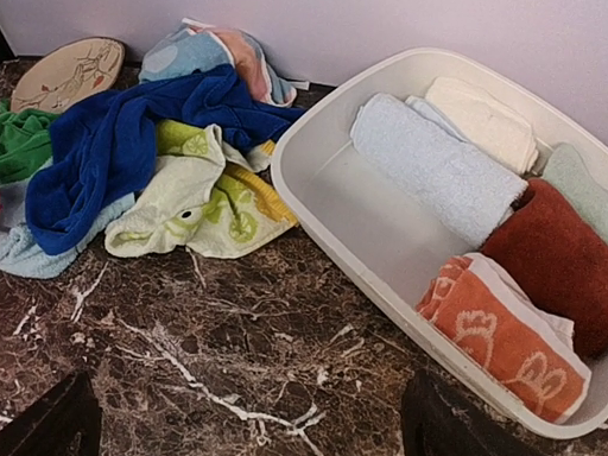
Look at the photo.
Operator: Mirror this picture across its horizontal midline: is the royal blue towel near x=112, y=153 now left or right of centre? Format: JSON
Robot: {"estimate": "left"}
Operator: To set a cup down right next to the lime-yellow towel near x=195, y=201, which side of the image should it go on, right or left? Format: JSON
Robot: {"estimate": "left"}
